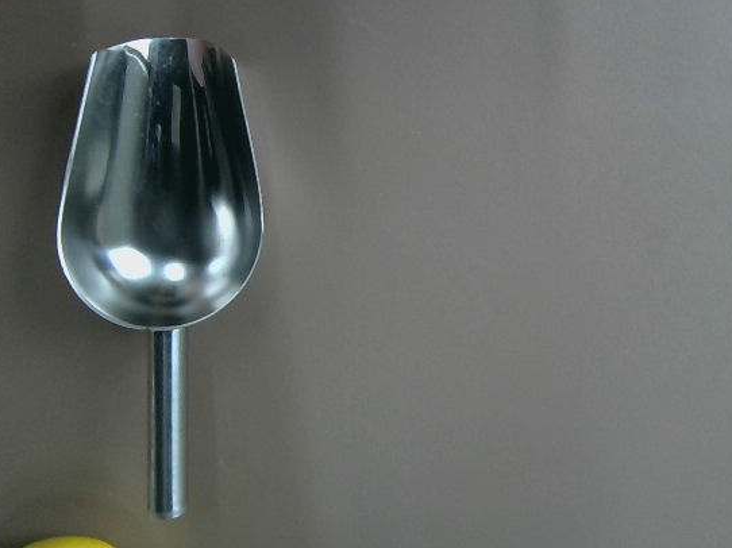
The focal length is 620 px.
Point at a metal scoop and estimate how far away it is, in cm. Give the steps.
Position in the image: (158, 211)
Edges: (60, 259), (243, 289)
Size in the image = sqrt((243 - 60)**2 + (289 - 259)**2) = 185 px
Physical size ~ 8.7 cm
Distance from the camera = focal length * physical size / size in the image = 620 * 8.7 / 185 = 29.2 cm
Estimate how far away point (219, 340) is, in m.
0.36
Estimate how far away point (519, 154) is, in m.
0.36
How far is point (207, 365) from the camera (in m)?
0.36
